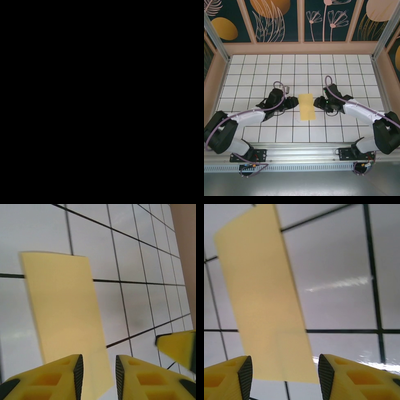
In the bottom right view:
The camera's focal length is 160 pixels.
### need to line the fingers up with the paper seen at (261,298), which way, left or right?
left

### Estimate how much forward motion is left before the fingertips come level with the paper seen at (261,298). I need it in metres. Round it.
0.10

